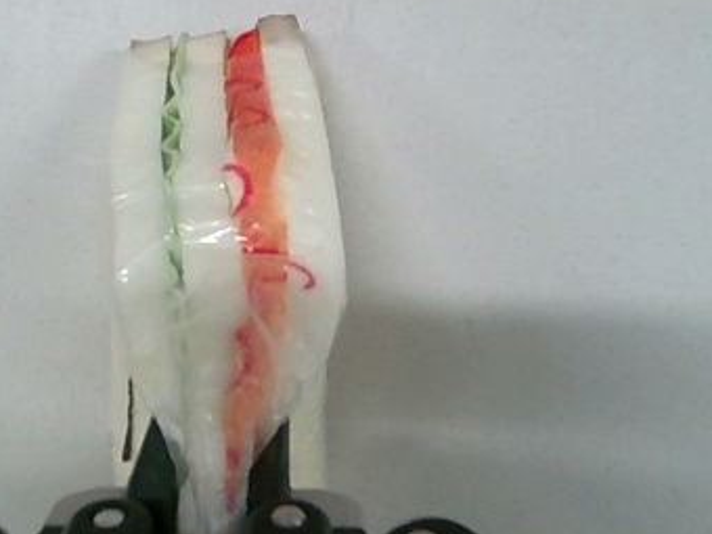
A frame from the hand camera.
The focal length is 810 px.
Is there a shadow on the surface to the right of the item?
Yes, there is a shadow on the surface to its right.
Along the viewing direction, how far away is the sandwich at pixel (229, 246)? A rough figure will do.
roughly 14 cm
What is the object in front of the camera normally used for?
Eating
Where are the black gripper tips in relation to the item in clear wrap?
The black gripper tips are at the lower end of the wrapped item, one on each side.
